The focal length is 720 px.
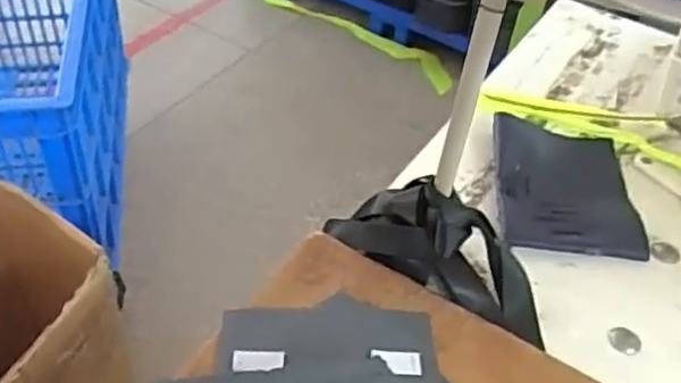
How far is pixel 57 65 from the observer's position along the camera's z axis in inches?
90.92

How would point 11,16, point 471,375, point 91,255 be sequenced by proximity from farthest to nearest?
point 11,16, point 91,255, point 471,375

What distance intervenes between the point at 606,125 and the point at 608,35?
194 mm

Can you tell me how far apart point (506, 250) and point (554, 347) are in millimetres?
88

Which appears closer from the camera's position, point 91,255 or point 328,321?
point 328,321

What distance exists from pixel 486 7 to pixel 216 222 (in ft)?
5.110

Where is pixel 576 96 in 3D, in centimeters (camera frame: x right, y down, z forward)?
(27.1, -11.0, 84.3)

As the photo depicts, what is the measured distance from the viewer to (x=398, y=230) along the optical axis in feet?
2.012

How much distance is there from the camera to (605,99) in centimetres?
83.3

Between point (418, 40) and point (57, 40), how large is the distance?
124.4 centimetres

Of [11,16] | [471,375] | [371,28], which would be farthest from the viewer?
[371,28]

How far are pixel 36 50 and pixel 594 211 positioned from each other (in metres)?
2.102

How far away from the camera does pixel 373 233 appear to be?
62.9cm

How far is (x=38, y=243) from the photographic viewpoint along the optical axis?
0.975 metres

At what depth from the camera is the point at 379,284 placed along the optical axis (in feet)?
2.033

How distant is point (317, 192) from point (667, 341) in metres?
1.480

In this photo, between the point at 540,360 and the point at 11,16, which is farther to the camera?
the point at 11,16

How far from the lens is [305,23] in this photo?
2.852 metres

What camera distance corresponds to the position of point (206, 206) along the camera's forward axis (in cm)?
198.2

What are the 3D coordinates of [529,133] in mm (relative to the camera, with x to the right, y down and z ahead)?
(199, -61, 771)

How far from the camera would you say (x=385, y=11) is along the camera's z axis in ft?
8.390

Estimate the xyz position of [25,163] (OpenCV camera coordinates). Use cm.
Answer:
(-50.0, -4.5, 113.0)

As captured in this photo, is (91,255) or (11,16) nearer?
(91,255)
